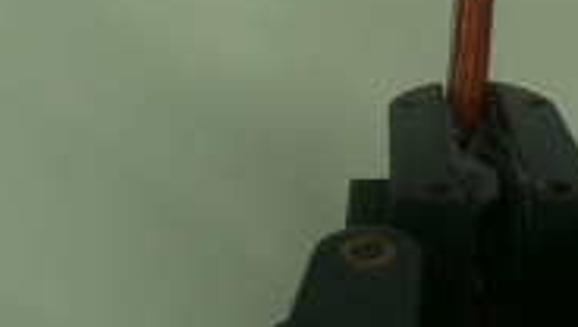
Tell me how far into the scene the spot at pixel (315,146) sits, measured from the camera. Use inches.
Depth: 7.3 inches.

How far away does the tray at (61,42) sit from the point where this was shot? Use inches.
About 8.0 inches.

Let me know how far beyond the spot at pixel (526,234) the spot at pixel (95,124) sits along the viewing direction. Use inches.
Close to 5.0 inches.

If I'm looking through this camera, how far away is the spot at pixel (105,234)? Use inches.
Its depth is about 8.0 inches.

